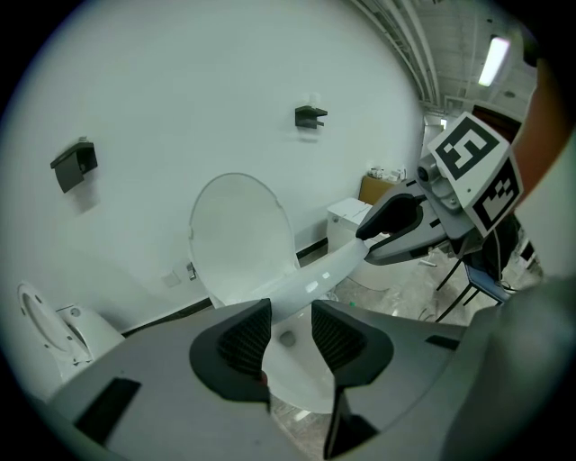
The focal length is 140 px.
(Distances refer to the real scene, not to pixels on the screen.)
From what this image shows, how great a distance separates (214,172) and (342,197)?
106.5 cm

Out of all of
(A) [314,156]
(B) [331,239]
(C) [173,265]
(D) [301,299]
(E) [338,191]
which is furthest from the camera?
(E) [338,191]

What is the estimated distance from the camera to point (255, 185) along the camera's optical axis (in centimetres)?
39.9

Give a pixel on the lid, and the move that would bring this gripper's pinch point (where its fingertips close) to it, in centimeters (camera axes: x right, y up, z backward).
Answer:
[241,234], offset (-16.2, 4.6, -30.7)

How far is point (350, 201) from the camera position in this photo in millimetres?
1036

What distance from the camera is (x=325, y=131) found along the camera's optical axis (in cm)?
77.7

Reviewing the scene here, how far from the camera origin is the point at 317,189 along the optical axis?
975 mm

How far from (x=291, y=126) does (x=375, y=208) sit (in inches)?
28.33

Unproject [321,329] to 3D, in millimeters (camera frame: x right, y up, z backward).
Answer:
(23, -70, -86)

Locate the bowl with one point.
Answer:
(297, 383)

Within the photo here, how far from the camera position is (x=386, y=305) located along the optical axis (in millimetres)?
780

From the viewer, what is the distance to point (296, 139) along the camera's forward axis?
69.5 cm

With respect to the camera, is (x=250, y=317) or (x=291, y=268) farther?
(x=291, y=268)

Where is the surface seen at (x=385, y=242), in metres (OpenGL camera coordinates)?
(0.110, -0.012, -0.139)

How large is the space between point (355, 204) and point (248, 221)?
0.873 meters

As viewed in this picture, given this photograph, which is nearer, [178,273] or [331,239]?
[178,273]

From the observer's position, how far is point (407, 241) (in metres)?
0.118

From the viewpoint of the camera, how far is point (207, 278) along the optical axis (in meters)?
0.369

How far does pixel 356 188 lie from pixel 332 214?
26.24 inches
